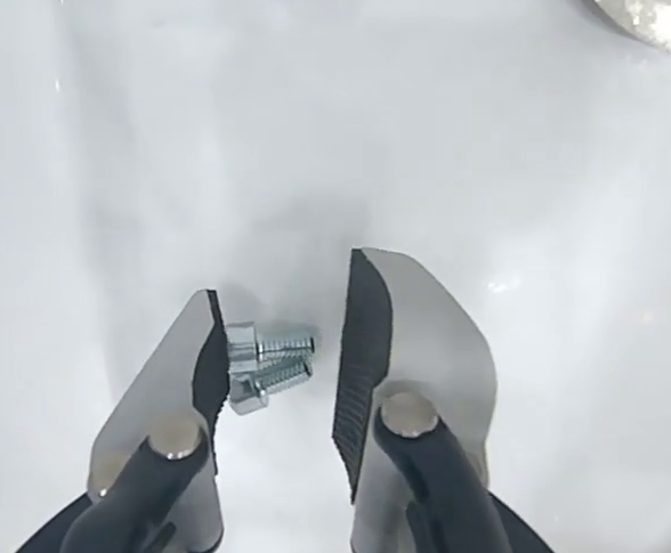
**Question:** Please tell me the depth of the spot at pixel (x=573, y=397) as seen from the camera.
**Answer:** Depth: 6.1 inches.

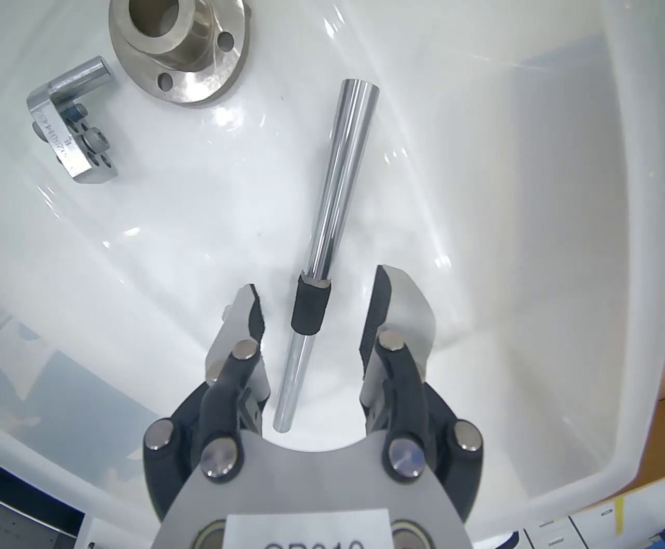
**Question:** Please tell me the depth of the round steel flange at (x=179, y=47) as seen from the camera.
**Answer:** Depth: 3.3 inches.

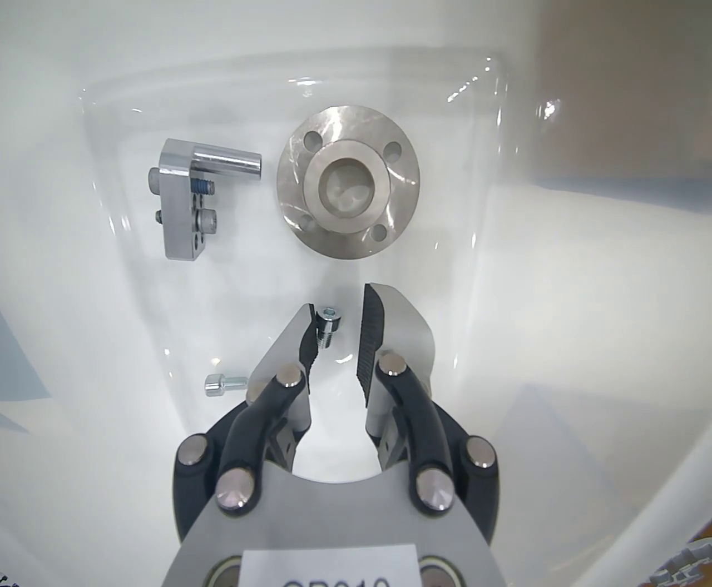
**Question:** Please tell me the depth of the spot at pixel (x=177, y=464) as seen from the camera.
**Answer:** Depth: 2.6 inches.

